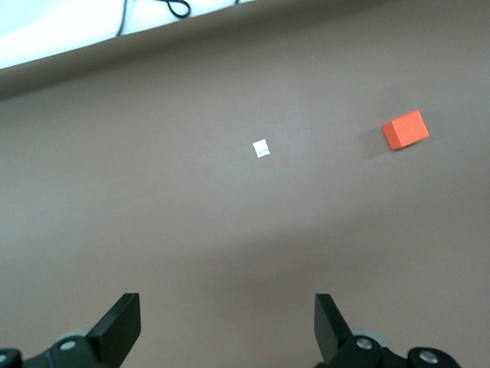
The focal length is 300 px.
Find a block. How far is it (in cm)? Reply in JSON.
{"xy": [407, 129], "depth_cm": 51.0}
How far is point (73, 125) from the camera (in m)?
0.598
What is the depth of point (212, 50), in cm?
57.3
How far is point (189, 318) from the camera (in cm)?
58.6
